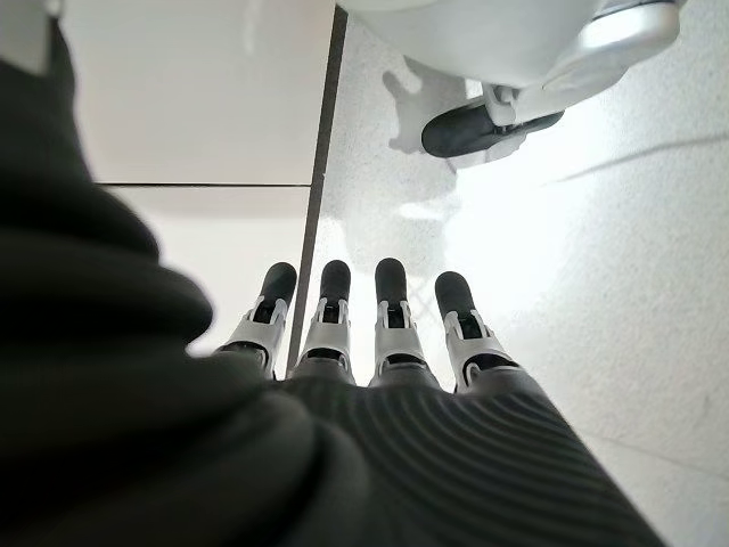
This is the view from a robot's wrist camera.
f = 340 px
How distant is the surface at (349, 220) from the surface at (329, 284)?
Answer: Taking depth into account, the surface at (329, 284) and the surface at (349, 220) are 481 mm apart.
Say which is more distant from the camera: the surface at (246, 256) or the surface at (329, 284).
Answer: Given the surface at (246, 256) and the surface at (329, 284), the farther one from the lens is the surface at (246, 256).
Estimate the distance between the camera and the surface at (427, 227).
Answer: From where the picture was taken, the surface at (427, 227) is about 567 mm away.
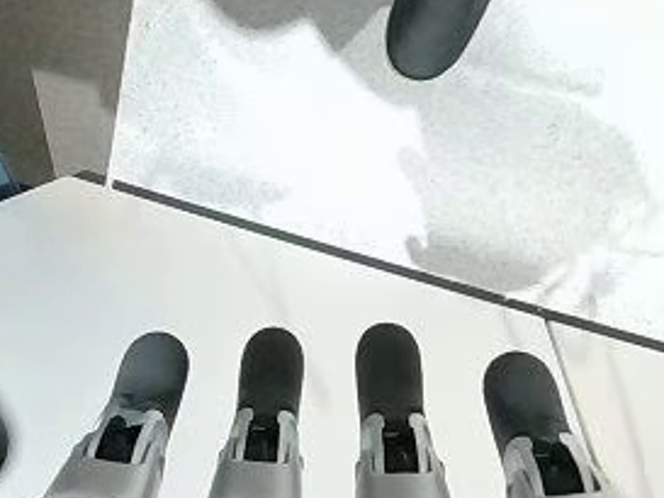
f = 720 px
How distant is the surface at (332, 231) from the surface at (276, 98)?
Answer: Taking depth into account, the surface at (276, 98) and the surface at (332, 231) are 127 mm apart.
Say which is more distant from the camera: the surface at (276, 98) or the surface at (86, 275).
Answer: Given the surface at (276, 98) and the surface at (86, 275), the farther one from the lens is the surface at (276, 98).
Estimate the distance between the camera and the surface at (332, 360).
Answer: From where the picture was taken, the surface at (332, 360) is about 424 mm away.
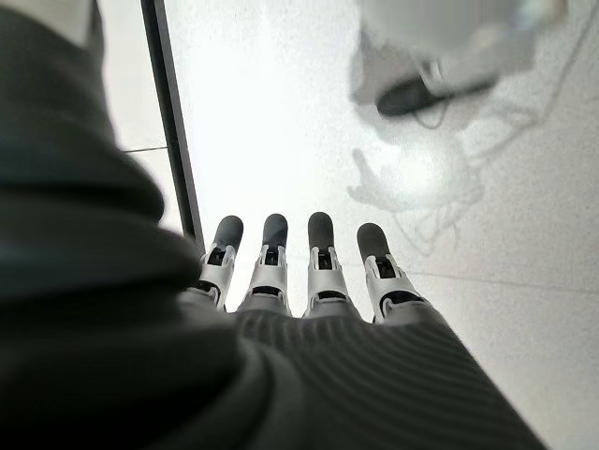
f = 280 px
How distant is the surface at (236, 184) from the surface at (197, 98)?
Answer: Taking depth into account, the surface at (197, 98) and the surface at (236, 184) are 226 mm apart.
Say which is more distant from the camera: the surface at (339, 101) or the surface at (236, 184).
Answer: Given the surface at (339, 101) and the surface at (236, 184), the farther one from the lens is the surface at (236, 184).
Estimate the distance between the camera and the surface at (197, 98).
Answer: From where the picture was taken, the surface at (197, 98) is about 690 mm away.
